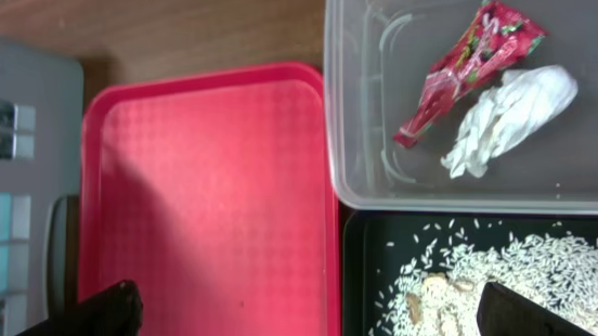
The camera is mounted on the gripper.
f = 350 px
Query: Find the distance between the point at (525, 255) and the camera.
Result: Close to 10.4 inches.
Query: depth of the point at (575, 61)
Result: 10.2 inches or so.
Query: Measured from the camera, is the point at (384, 47) farther than the point at (556, 77)?
Result: Yes.
